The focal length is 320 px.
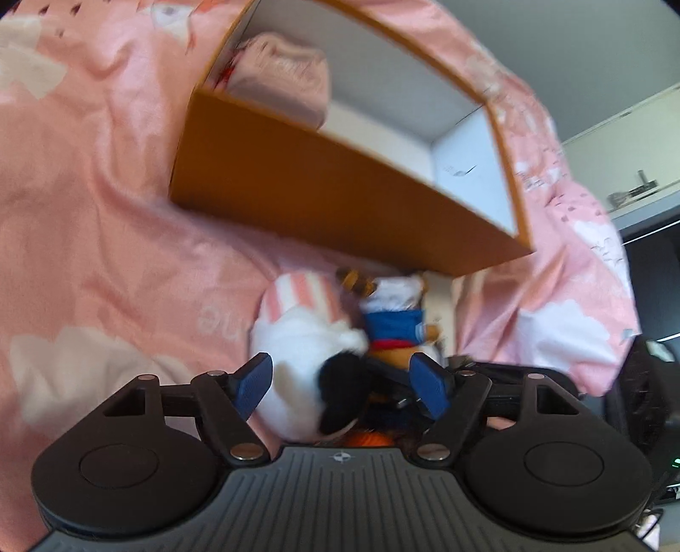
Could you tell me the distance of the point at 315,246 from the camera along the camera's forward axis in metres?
0.259

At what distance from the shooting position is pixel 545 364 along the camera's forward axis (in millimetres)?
296

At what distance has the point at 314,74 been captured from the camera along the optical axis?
23.9cm

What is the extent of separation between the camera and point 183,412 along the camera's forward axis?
8.4cm

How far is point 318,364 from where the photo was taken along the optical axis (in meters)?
0.163

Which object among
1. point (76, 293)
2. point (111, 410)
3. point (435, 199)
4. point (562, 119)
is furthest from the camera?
point (562, 119)

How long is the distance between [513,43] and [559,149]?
103.0 centimetres

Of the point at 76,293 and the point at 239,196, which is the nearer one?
the point at 76,293

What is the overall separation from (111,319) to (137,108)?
0.526ft

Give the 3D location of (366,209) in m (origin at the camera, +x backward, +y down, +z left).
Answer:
(-0.207, -0.049, -0.016)

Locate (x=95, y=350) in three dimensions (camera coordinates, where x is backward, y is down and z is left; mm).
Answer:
(-120, 33, 121)

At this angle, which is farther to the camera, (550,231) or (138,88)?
(550,231)

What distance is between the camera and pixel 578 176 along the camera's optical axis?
184.3cm

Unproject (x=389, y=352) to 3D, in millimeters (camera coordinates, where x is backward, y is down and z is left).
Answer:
(-240, 53, -38)

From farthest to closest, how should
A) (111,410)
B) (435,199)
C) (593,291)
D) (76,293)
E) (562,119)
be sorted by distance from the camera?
(562,119)
(593,291)
(435,199)
(76,293)
(111,410)

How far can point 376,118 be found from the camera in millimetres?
358

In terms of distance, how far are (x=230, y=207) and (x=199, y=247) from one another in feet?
0.114

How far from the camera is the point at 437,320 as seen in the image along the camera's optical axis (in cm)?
30.0

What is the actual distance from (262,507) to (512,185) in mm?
345

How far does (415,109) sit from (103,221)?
362 millimetres

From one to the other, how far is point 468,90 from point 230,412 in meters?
0.399

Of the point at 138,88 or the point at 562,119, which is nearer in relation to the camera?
the point at 138,88

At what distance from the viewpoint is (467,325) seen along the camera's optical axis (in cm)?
33.8
